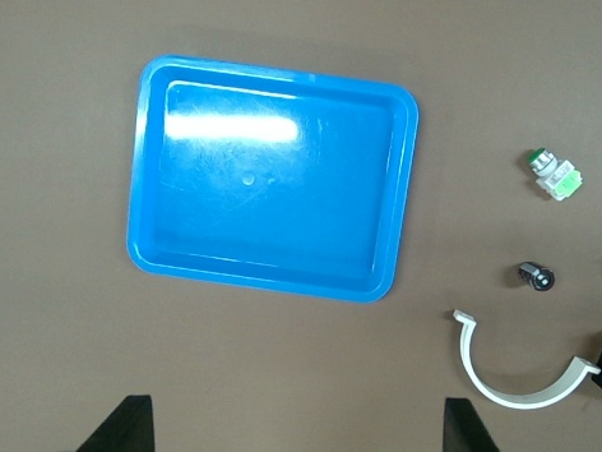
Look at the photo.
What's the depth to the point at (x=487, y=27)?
585 mm
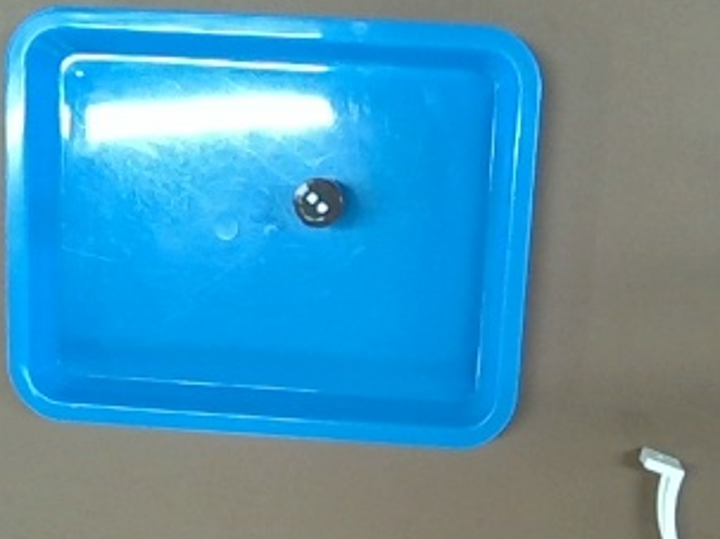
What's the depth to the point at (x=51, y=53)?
595 mm
